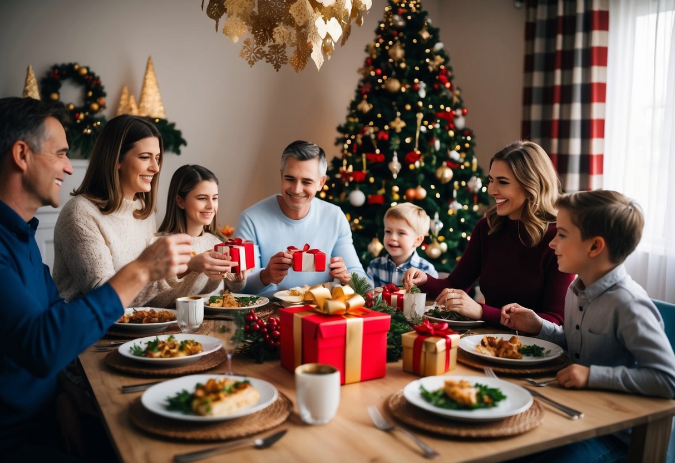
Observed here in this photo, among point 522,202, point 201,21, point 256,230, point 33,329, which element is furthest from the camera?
point 201,21

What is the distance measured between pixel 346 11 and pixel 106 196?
130 centimetres

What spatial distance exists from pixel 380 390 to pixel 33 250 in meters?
1.09

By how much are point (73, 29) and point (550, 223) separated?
4.01 meters

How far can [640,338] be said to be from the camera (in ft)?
4.99

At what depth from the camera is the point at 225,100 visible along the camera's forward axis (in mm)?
5262

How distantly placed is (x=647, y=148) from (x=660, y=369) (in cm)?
309

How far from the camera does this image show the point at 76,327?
133 cm

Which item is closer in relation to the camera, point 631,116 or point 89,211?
point 89,211

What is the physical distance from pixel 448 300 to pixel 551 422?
2.66 ft

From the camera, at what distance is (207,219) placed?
2.94 m

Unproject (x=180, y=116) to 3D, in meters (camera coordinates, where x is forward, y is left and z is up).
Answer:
(5.08, 1.37, 1.00)

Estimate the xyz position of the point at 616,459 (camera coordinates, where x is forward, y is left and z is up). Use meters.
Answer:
(1.58, -0.75, -0.62)

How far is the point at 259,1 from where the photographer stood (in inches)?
72.8

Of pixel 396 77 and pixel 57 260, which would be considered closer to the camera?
pixel 57 260

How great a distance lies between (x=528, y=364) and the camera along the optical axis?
1.64 meters

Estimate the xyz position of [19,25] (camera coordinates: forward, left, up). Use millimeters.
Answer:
(4391, 2390, 1547)

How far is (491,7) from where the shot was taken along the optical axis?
211 inches

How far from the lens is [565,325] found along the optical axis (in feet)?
6.12

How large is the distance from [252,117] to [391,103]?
144 cm

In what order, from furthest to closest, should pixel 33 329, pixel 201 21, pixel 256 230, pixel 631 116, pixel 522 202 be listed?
pixel 201 21
pixel 631 116
pixel 256 230
pixel 522 202
pixel 33 329

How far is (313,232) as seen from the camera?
309cm
